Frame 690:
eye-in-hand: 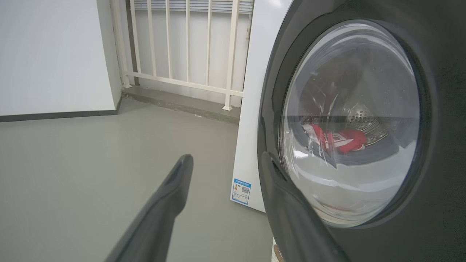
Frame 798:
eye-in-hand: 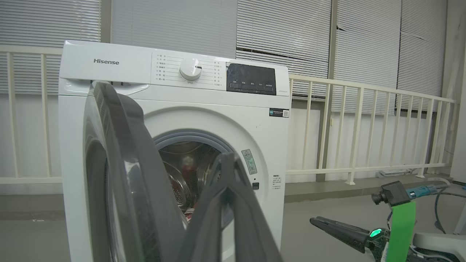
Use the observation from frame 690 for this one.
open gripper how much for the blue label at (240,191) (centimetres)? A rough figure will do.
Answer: 6
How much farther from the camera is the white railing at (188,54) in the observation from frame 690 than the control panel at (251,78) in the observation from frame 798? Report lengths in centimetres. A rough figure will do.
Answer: 64
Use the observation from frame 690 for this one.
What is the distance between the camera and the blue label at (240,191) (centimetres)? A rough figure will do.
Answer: 59
